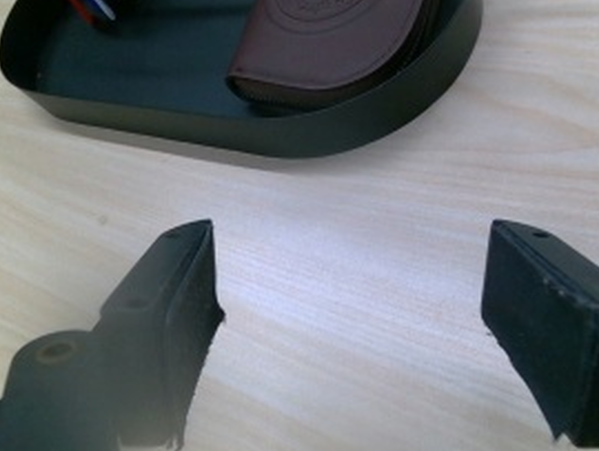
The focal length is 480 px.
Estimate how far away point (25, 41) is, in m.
0.321
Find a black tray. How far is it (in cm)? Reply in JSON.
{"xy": [129, 76], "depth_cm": 29.0}
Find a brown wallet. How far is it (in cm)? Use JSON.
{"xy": [342, 14], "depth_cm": 20.5}
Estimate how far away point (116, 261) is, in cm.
22.9
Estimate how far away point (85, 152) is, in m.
0.273
